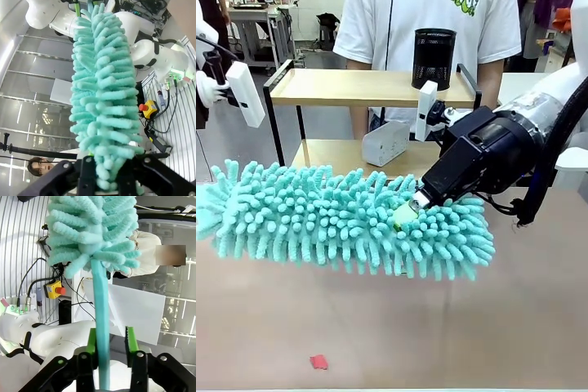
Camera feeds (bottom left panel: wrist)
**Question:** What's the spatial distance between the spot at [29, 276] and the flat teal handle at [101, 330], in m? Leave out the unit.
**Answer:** 0.610

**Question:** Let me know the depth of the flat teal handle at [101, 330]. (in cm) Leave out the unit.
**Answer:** 11.3

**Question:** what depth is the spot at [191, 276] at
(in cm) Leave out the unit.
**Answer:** 206.5

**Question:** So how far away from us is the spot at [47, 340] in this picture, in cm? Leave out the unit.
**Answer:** 41.6

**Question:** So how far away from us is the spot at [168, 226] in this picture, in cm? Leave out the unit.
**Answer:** 211.9

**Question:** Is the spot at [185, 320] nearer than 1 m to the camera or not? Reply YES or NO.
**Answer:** NO

